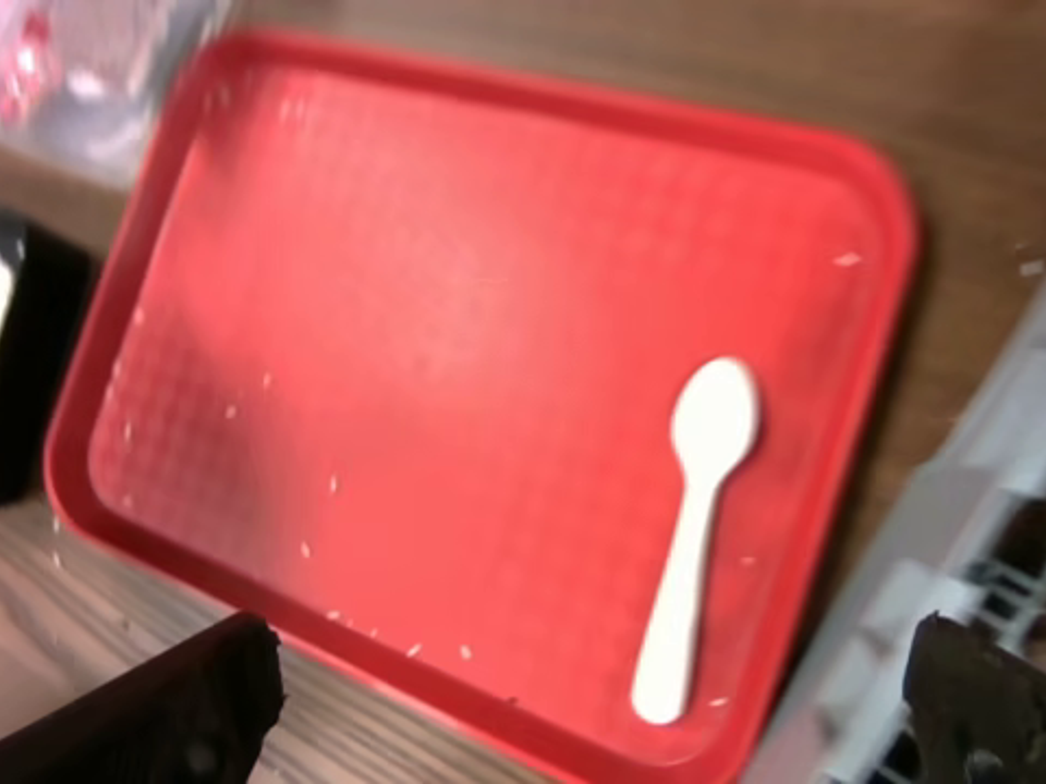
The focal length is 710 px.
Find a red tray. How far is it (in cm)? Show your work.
Location: (445, 305)
Endpoints: (374, 677), (568, 85)
Size in pixels = √((568 - 374)² + (677 - 85)²) = 623 px
Physical size ≈ 29.5 cm
Depth = focal length · physical size / size in pixels = 710 · 29.5 / 623 = 33.6 cm
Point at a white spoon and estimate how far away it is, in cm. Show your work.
Location: (696, 534)
Endpoints: (665, 721), (725, 358)
Size in pixels = √((725 - 665)² + (721 - 358)²) = 368 px
Physical size ≈ 15.8 cm
Depth = focal length · physical size / size in pixels = 710 · 15.8 / 368 = 30.5 cm
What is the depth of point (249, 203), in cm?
38.9
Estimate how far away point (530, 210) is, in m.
0.347
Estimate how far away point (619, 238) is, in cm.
33.4
